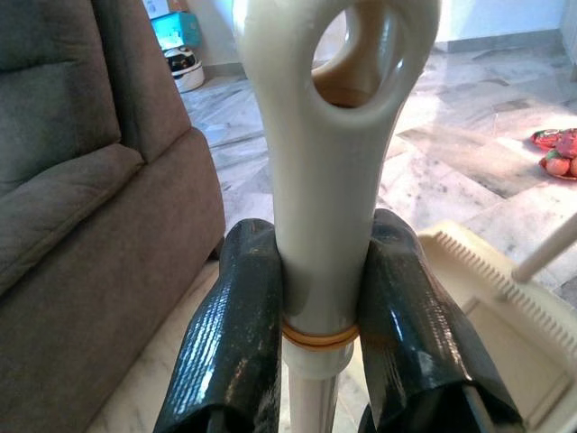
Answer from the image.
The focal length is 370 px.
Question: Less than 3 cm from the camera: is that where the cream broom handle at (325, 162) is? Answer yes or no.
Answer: no

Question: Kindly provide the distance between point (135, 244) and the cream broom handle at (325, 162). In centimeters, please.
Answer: 81.9 cm

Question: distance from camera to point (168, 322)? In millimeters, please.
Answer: 1043 mm

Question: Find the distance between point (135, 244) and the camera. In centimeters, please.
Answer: 80.1 cm

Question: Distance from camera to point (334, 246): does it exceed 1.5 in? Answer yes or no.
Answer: yes

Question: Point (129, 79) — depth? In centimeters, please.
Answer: 80.3 cm

